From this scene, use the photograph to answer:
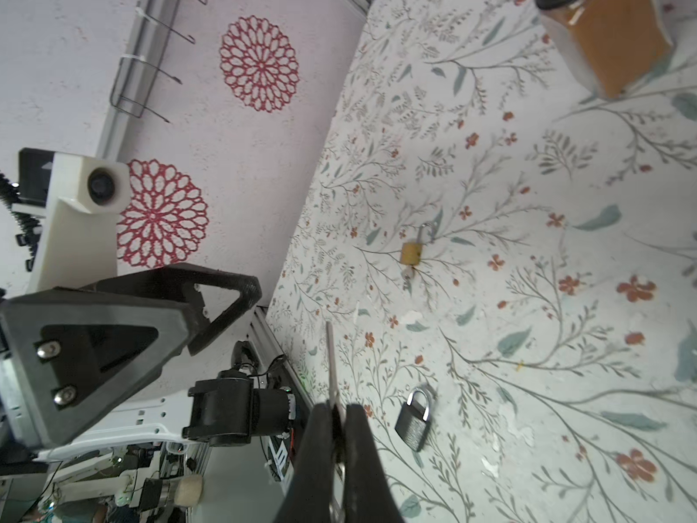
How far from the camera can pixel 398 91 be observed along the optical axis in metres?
0.46

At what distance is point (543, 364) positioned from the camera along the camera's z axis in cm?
22.2

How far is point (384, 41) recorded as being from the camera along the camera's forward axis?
1.764 feet

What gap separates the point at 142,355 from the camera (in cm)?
13.3

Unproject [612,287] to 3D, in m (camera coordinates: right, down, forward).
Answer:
(0.176, 0.016, 0.201)

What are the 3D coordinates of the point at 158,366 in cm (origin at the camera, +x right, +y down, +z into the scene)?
(-8.9, 4.6, 13.5)

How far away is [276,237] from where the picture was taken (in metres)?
0.73

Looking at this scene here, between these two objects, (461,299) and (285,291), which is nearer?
(461,299)

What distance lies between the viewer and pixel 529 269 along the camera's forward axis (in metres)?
0.24

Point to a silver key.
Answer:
(329, 362)

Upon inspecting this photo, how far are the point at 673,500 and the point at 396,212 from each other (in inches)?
12.32

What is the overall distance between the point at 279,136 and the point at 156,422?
56.0 cm

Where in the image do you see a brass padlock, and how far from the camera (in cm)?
(410,251), 34.3 cm

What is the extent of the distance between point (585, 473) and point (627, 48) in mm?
258

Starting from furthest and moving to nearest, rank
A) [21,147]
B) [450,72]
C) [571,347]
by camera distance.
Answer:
[21,147] → [450,72] → [571,347]

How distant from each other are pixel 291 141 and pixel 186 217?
11.31 inches

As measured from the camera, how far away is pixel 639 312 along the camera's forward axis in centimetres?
18.8

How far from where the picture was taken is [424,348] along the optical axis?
309 mm
